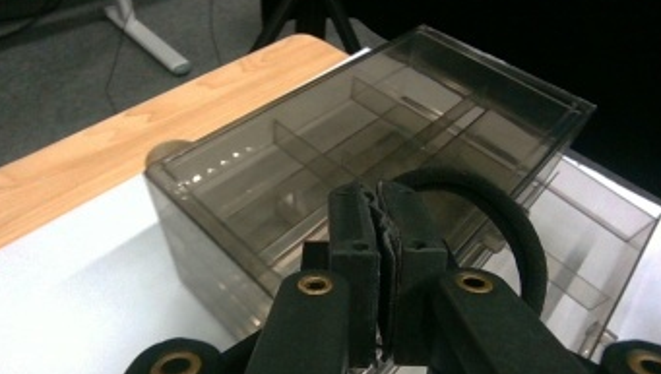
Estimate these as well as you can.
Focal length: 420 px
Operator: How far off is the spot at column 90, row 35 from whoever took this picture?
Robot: I'd say 159.1 cm.
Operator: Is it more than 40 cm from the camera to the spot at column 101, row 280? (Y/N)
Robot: N
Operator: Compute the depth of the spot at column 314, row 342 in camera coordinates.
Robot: Estimated at 5.9 cm.
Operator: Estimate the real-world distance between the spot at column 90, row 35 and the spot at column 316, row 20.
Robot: ~86.5 cm
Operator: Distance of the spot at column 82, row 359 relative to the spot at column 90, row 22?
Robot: Somewhere around 178.6 cm.
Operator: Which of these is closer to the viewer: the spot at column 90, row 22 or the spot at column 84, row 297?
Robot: That's the spot at column 84, row 297.
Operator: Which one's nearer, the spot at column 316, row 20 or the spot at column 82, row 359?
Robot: The spot at column 82, row 359.
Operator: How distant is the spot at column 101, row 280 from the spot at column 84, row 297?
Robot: Approximately 1.4 cm.
